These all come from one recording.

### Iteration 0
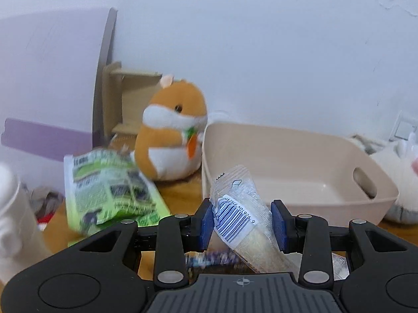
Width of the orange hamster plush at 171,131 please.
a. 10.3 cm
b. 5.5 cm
a

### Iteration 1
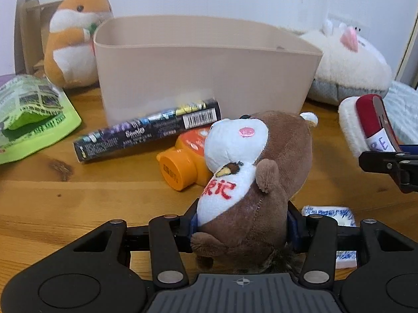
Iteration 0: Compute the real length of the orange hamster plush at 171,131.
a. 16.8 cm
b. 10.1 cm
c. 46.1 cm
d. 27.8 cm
a
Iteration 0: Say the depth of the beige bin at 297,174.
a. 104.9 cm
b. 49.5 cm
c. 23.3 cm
b
